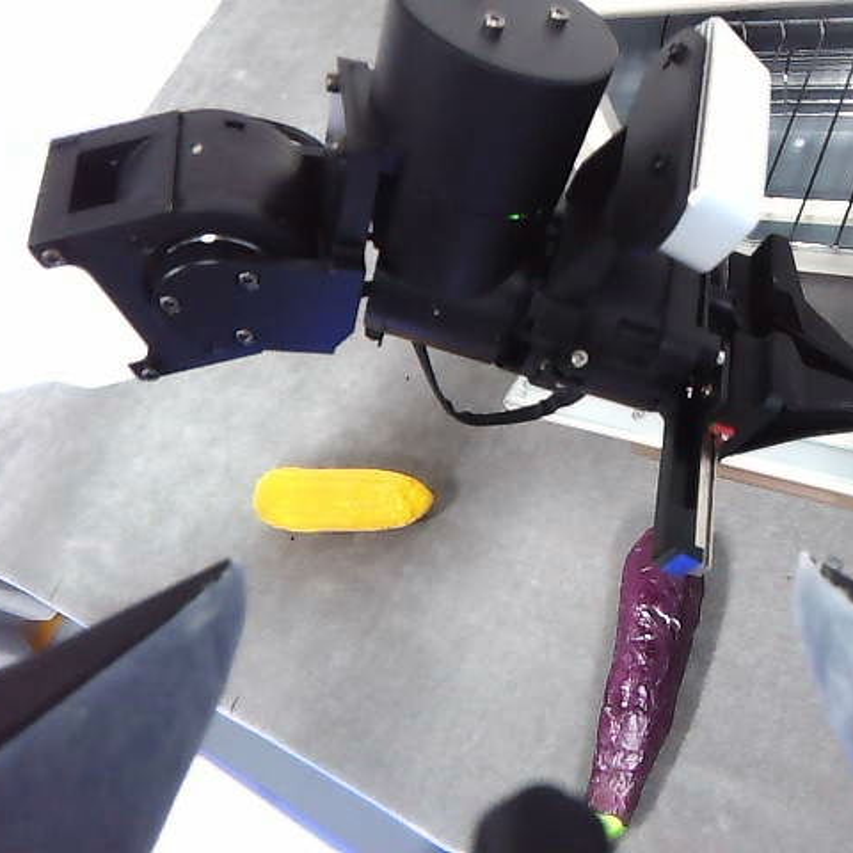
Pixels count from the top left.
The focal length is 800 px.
Operator: Going to the yellow-orange corn cob after the dark purple eggplant, would the gripper head left or right?
Robot: Left.
Operator: If you subtract the horizontal image position of the yellow-orange corn cob from that of the dark purple eggplant, measured from the left edge, is the result positive?
Robot: Yes.
